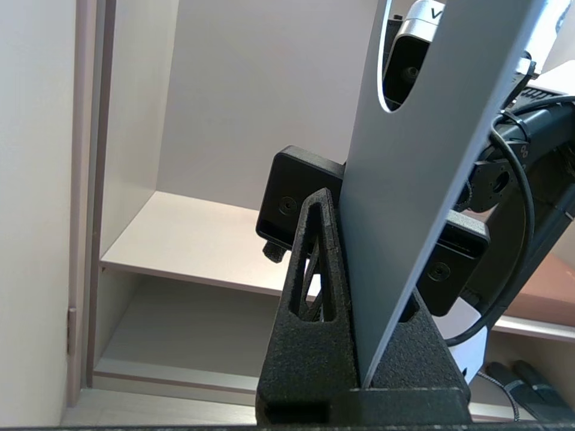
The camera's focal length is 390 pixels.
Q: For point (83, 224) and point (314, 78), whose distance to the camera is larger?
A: point (314, 78)
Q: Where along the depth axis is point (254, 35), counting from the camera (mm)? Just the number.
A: 1184
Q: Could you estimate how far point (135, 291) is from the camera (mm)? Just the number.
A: 1299
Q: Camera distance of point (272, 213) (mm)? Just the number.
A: 205
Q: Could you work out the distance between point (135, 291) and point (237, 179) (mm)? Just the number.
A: 504
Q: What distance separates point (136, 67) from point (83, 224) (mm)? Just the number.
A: 373
